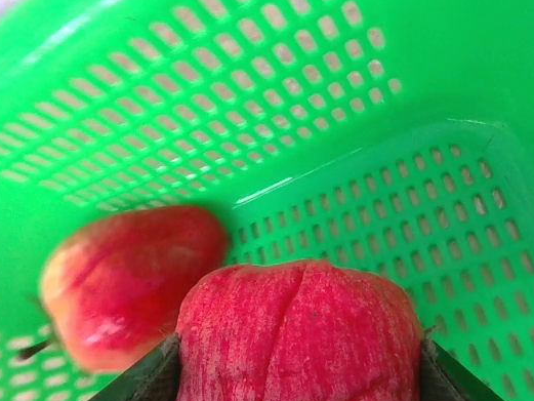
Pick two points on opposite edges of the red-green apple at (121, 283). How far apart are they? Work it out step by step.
Physical size ≈ 7.1 cm
Edges: (58, 335), (210, 212)
Size in pixels = √((210 − 58)² + (335 − 212)²) = 196 px
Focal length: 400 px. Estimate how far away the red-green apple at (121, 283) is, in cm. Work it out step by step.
Distance from the camera = focal length × physical size ÷ size in pixels = 400 × 7.1 ÷ 196 = 14.5 cm
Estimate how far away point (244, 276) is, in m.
0.09
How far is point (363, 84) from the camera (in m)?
0.13
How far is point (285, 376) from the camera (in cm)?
7.4
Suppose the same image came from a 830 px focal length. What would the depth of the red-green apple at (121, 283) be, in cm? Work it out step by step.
Distance from the camera = focal length × physical size ÷ size in pixels = 830 × 7.1 ÷ 196 = 30.1 cm
